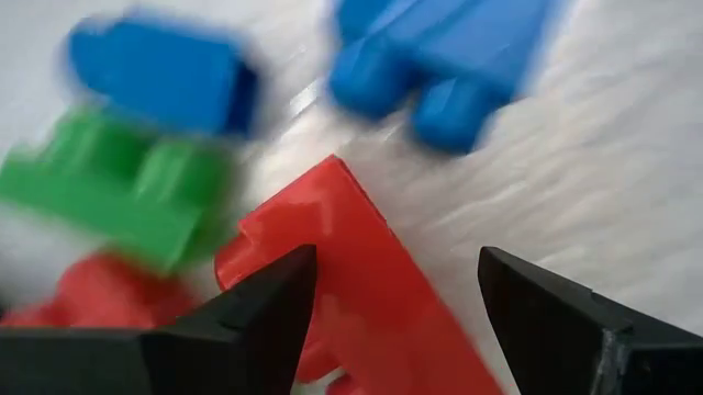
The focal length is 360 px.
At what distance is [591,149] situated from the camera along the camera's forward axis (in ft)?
0.450

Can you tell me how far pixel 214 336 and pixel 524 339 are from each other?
65mm

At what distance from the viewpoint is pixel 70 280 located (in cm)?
12.2

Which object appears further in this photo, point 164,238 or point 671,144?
point 671,144

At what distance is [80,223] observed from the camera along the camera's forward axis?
4.29 inches

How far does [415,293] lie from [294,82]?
0.088 meters

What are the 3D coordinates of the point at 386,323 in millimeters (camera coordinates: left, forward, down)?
(-10, 109, 37)

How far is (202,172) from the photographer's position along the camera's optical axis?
115 mm

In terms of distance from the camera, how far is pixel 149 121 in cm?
10.5

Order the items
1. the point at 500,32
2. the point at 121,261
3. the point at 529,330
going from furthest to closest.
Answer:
the point at 121,261 > the point at 500,32 > the point at 529,330

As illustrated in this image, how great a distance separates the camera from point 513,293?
83 mm

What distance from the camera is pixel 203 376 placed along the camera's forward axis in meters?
0.047

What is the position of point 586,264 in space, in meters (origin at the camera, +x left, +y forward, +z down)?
(-0.093, 0.141, 0.026)

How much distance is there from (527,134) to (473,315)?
75 mm

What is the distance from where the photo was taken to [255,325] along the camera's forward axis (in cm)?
6.3

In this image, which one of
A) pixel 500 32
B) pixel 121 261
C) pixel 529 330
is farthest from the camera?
pixel 121 261

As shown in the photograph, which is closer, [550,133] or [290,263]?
[290,263]

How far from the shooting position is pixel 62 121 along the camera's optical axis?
0.360 feet

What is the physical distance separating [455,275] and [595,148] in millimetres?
74

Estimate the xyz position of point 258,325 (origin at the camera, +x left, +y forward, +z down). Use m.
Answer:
(0.017, 0.064, 0.022)

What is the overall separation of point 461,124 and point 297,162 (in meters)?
0.063

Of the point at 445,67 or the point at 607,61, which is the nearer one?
the point at 445,67
